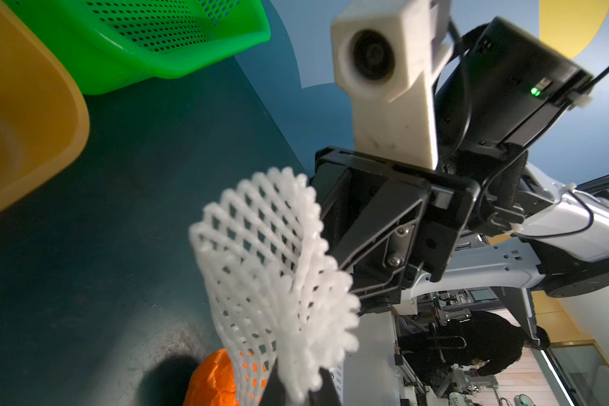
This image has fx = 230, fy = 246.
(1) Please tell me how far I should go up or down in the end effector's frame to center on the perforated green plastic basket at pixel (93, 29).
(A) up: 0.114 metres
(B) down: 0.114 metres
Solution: A
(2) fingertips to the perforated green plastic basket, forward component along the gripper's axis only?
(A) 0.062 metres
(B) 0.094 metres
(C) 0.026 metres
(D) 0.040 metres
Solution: B
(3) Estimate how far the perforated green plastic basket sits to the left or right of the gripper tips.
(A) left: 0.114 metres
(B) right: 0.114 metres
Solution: A
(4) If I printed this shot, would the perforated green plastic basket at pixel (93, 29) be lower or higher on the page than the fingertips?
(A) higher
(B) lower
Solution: A
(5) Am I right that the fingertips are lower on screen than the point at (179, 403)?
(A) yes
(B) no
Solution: B
